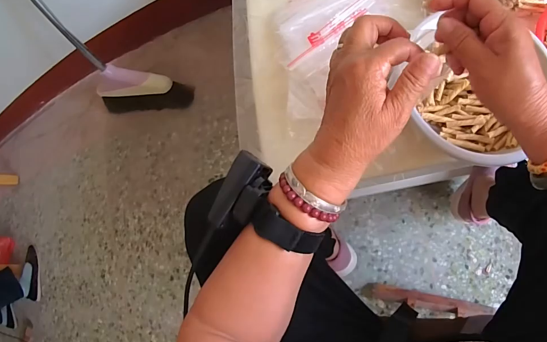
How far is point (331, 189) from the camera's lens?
274 mm

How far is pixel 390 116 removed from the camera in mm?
241

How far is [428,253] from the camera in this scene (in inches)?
30.09

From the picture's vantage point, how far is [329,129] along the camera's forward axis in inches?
10.50

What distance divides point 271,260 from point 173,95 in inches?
33.88

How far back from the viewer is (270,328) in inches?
12.00

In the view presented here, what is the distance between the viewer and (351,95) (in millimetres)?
244

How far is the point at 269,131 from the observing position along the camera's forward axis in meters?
0.460

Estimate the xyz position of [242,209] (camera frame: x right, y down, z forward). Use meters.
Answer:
(-0.027, 0.032, 0.302)

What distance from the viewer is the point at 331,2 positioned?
1.461 feet

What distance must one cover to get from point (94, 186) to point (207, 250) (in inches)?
38.34

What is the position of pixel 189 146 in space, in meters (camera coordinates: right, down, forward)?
(-0.248, -0.073, 1.007)

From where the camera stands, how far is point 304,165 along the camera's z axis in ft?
0.928

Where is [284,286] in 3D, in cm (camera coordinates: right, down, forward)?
(0.7, 10.1, 30.0)
